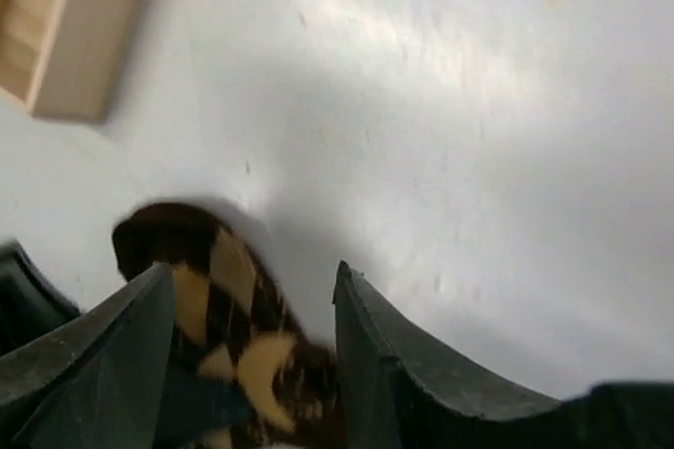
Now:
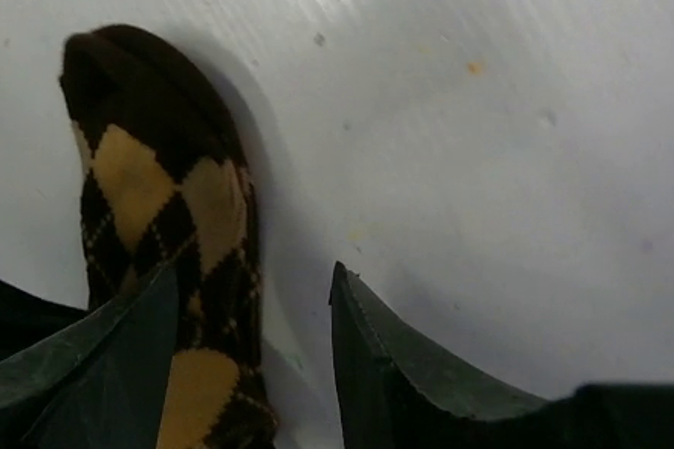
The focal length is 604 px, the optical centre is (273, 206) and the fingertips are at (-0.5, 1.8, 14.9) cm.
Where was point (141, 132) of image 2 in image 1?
[173, 254]
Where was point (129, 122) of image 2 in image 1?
[164, 252]
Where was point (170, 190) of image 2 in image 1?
[206, 283]
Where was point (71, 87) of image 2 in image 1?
[122, 255]
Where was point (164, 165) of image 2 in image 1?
[192, 274]
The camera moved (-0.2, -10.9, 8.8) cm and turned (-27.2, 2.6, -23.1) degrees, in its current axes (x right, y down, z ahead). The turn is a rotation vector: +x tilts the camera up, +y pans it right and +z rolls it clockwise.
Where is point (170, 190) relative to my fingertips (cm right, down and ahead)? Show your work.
Match in image 1: (206, 283)
Lens distortion: small
With the camera's turn undone = (206, 283) rotated by (27.2, -2.6, 23.1) degrees = (207, -47)
Shift in y = -47 − 190 = -237 px
Pixels from centre = -47 − 206 = -253 px
Depth = (focal length × move down − pixels from centre × move ahead) ÷ shift = (604 × (-10.9) − (-253) × 8.8) ÷ (-237) = (-6583.6 − (-2226.4)) ÷ (-237) = -4357.2 ÷ (-237) = 18.4 cm
Right of the camera = (x − centre x) × depth ÷ focal length = (170 − 273) × 18.4 ÷ 604 = -3.1 cm
Down from the camera = (y − centre y) × depth ÷ focal length = (190 − 206) × 18.4 ÷ 604 = -0.5 cm
Offset = (right, down, depth) − fingertips = (-3.1, -0.5, 18.4) − (-0.5, 1.8, 14.9) = (-2.6, -2.3, 3.5) cm
Is that point where the fingertips would close? no
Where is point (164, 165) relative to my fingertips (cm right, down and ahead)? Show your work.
Match in image 1: (192, 274)
Lens distortion: small
With the camera's turn undone = (192, 274) rotated by (27.2, -2.6, 23.1) degrees = (196, -64)
Shift in y = -64 − 165 = -229 px
Pixels from centre = -64 − 206 = -270 px
Depth = (focal length × move down − pixels from centre × move ahead) ÷ shift = (604 × (-10.9) − (-270) × 8.8) ÷ (-229) = (-6583.6 − (-2376)) ÷ (-229) = -4207.6 ÷ (-229) = 18.4 cm
Right of the camera = (x − centre x) × depth ÷ focal length = (164 − 273) × 18.4 ÷ 604 = -3.3 cm
Down from the camera = (y − centre y) × depth ÷ focal length = (165 − 206) × 18.4 ÷ 604 = -1.2 cm
Offset = (right, down, depth) − fingertips = (-3.3, -1.2, 18.4) − (-0.5, 1.8, 14.9) = (-2.8, -3.0, 3.5) cm
Is that point where the fingertips would close? no
